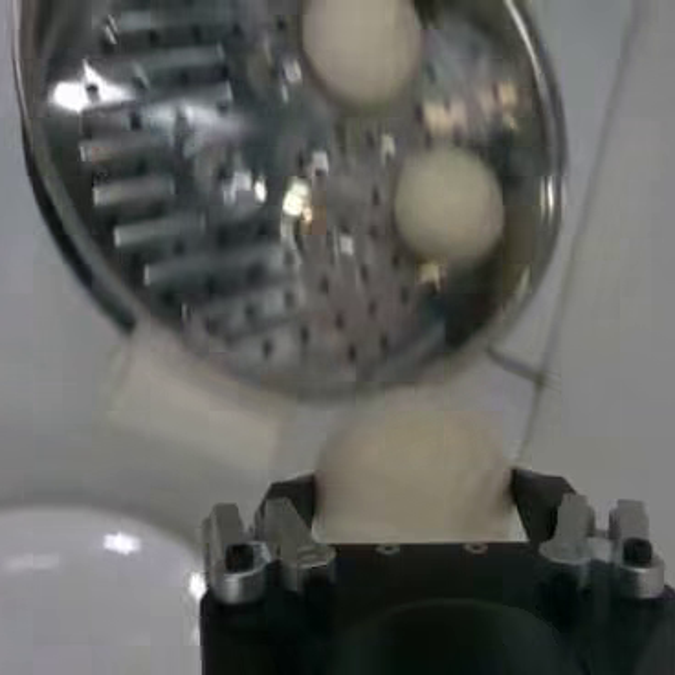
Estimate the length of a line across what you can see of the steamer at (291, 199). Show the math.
Physical span ≈ 30.7 cm
Edges: (39, 199), (562, 199)
Apparent span = 562 - 39 = 523 px
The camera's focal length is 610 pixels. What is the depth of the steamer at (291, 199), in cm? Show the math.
Distance = focal length * physical span / apparent span = 610 * 30.7 / 523 = 35.8 cm
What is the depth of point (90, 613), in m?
0.430
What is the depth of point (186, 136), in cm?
34.9
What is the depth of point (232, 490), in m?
0.486
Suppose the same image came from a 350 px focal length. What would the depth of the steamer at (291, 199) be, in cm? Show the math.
Distance = focal length * physical span / apparent span = 350 * 30.7 / 523 = 20.5 cm
